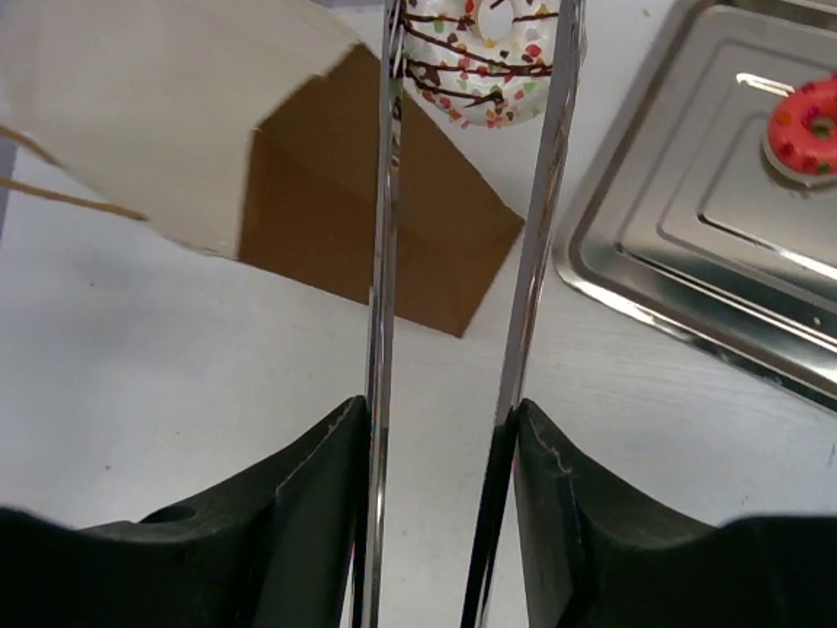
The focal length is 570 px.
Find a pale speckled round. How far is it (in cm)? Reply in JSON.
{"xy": [488, 83], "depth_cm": 13.6}
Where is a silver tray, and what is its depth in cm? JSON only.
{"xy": [799, 284], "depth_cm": 39.4}
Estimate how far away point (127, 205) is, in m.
0.247
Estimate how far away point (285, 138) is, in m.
0.239
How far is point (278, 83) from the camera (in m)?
0.229
